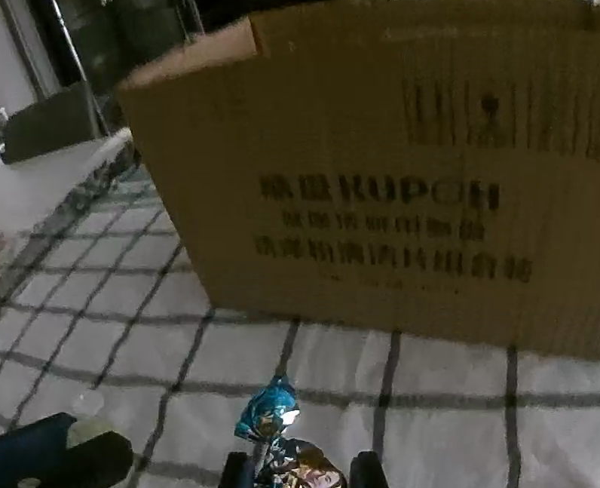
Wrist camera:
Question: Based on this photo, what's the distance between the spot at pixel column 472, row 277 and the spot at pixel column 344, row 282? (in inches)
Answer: I'd say 2.5 inches.

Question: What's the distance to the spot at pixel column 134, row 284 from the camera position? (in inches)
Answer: Estimated at 13.3 inches.

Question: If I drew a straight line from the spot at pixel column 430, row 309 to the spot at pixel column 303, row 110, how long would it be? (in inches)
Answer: Estimated: 4.3 inches.

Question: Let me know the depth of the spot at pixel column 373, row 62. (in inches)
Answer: Maybe 5.9 inches.

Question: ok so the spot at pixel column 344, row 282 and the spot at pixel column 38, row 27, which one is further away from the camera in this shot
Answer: The spot at pixel column 38, row 27 is the farther one.

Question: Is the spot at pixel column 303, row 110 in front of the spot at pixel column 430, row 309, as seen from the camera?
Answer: Yes.

